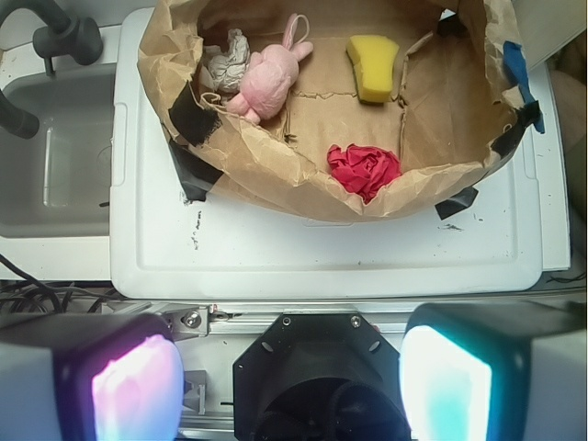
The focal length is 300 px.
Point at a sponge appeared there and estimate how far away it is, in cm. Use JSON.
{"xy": [372, 54], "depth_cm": 25.5}
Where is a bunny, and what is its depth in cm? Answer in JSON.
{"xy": [270, 75], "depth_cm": 24.2}
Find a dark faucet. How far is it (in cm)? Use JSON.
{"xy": [66, 36], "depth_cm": 27.3}
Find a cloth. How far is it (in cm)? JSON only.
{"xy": [364, 169], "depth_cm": 23.8}
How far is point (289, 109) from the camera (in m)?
0.279
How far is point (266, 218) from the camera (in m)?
0.278
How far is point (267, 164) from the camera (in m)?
0.163
